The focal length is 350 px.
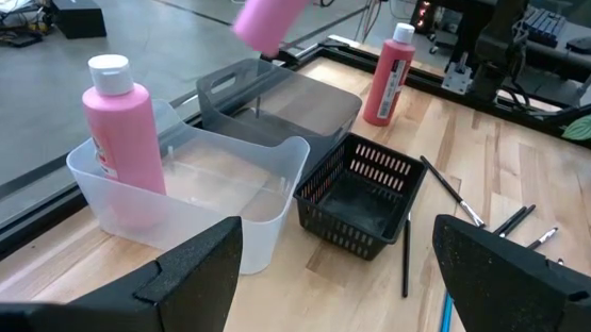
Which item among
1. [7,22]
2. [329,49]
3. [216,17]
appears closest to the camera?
[329,49]

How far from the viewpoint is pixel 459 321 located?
1.017 feet

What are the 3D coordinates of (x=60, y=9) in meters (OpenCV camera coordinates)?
(-1.773, -1.184, 2.647)

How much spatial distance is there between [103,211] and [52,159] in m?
1.769

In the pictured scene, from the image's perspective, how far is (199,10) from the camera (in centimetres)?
372.8

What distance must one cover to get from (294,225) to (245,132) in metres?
0.131

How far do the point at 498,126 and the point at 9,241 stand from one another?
29.71 inches

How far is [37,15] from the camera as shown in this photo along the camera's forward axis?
8.809 ft

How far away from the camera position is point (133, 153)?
28.9 cm

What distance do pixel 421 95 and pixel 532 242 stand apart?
393 mm

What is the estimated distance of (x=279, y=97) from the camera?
0.548 m

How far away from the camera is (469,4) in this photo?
1023 millimetres

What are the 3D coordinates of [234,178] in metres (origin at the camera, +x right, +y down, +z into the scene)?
(-0.075, 0.015, 0.430)

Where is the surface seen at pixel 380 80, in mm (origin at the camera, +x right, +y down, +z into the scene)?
(138, -138, 553)

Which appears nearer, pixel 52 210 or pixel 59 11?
pixel 52 210

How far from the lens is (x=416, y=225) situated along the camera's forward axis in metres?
0.411

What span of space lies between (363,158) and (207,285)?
1.292 feet

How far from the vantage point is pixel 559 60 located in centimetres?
96.9

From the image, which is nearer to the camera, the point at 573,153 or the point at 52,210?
the point at 52,210

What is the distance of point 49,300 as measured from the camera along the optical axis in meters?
0.285

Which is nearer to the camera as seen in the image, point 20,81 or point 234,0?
point 20,81

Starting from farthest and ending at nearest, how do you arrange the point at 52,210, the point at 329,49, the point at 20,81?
the point at 20,81 > the point at 329,49 > the point at 52,210

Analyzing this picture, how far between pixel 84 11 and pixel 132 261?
3101 mm
